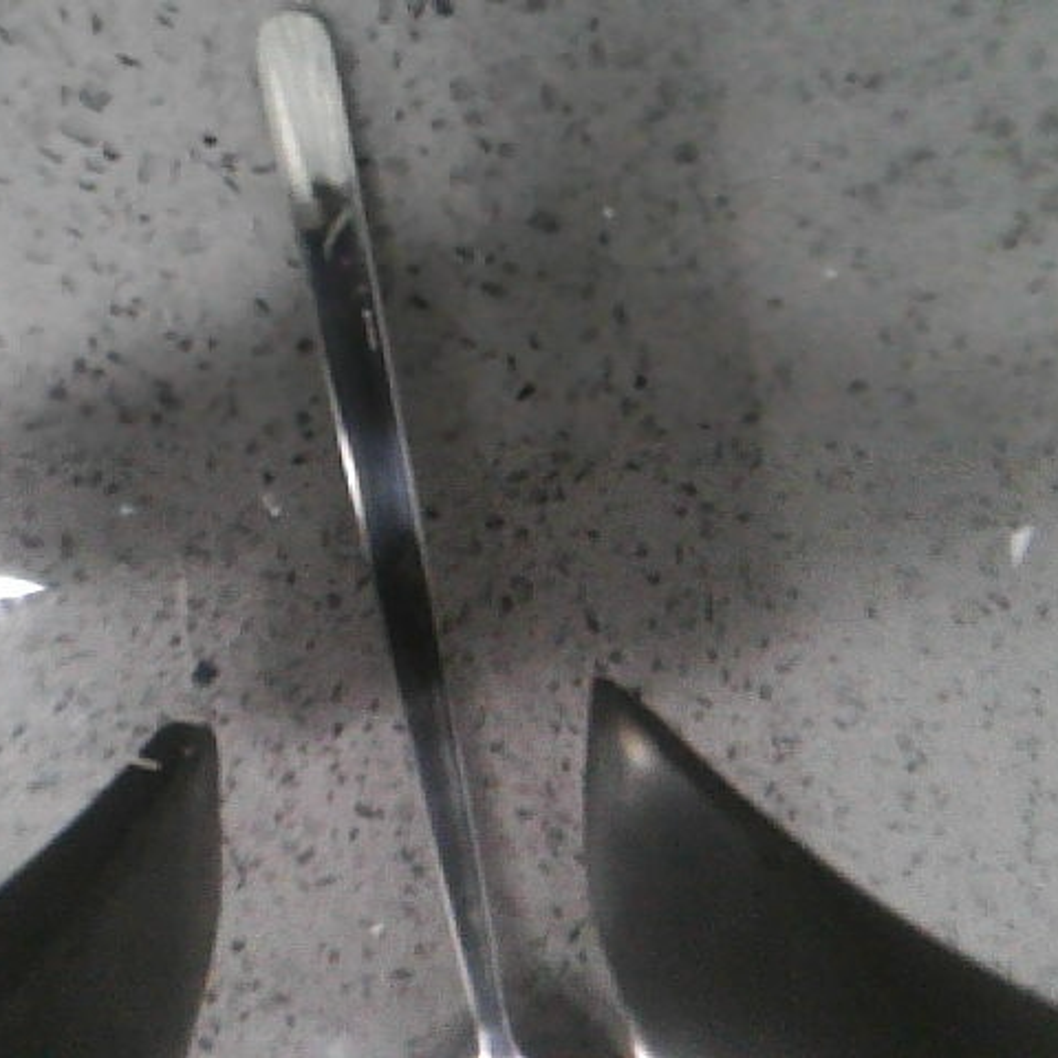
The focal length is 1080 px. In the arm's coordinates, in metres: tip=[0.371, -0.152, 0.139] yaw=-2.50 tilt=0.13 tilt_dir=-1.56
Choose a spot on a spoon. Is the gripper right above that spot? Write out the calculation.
Spoon: pixel (300, 87)
Where the gripper would land: (396, 683)
Offset right in the image ≈ -0.009 m
Offset up in the image ≈ 0.075 m
Image right, in the arm's axes = (cos(yaw), sin(yaw)) = (cos(-2.50), sin(-2.50)) = (-0.801, -0.598)
Image up, in the arm's axes = (-sin(yaw), cos(yaw)) = (0.598, -0.801)
Move = offset right × image right + offset up × image up = -0.009 × (-0.801, -0.598) + 0.075 × (0.598, -0.801) = (0.052, -0.055) m
Goal = tip + move = (0.371, -0.152) + (0.052, -0.055) = (0.423, -0.207) m
Distance to move = √(0.052² + (-0.055)²) = 0.076 m
Lined up (within 0.02 m)? 0.076 ≥ 0.02, so no
